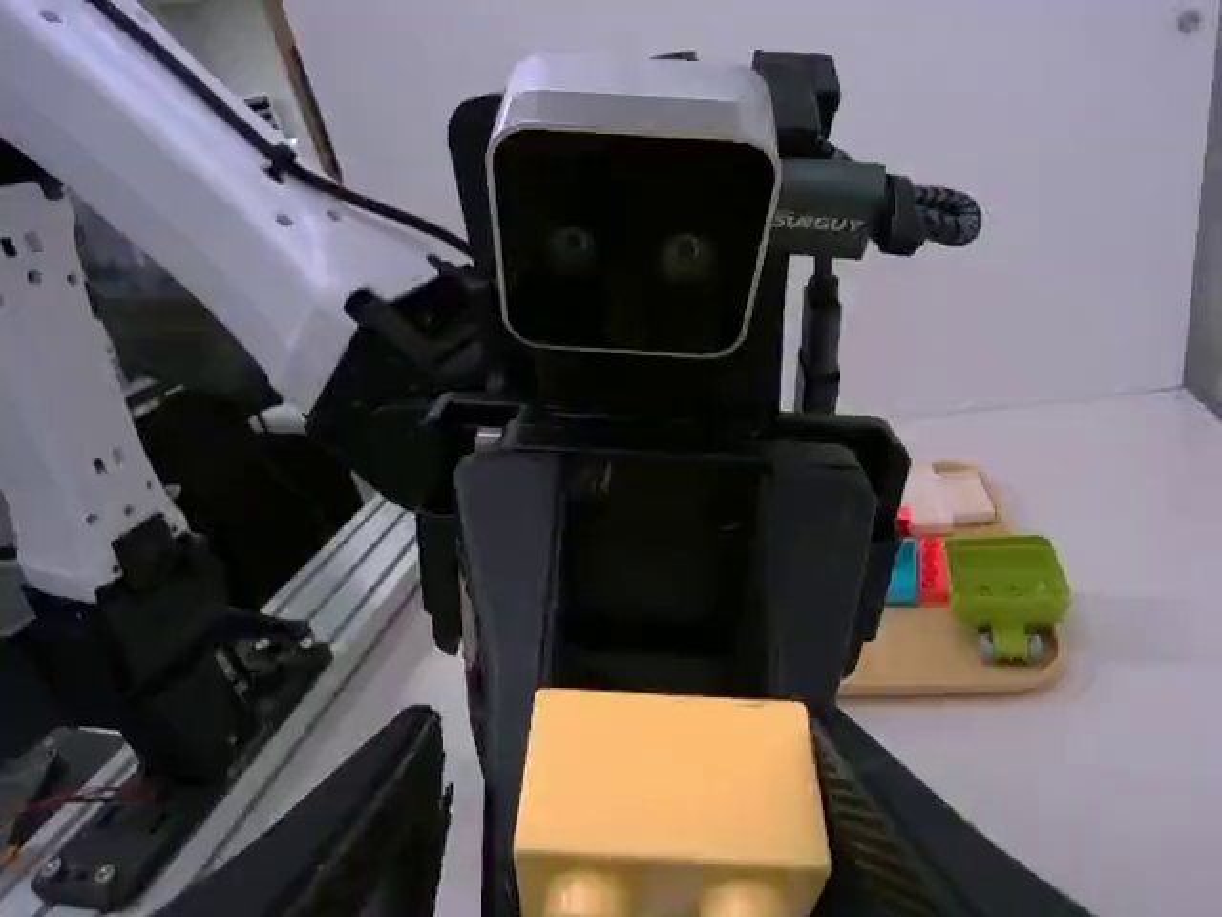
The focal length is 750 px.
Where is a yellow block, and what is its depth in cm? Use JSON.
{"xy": [669, 807], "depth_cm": 7.9}
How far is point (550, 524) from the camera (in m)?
0.128
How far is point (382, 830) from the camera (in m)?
0.072
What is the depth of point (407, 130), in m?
0.716
